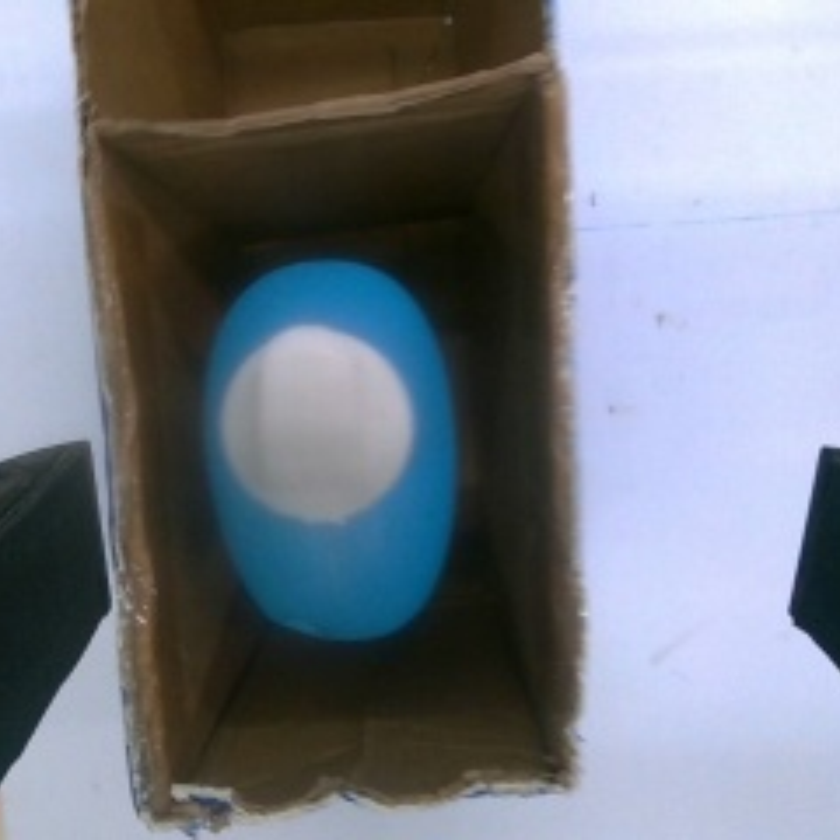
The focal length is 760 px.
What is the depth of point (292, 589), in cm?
15.1
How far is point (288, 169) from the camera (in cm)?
19.2
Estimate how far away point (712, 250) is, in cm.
31.3
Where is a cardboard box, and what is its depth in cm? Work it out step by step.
Location: (316, 131)
Endpoints: (110, 415), (568, 388)
Apparent span = √((568 − 110)² + (415 − 388)²) = 459 px
True span ≈ 9.6 cm
Distance = focal length × true span ÷ apparent span = 760 × 9.6 ÷ 459 = 15.9 cm
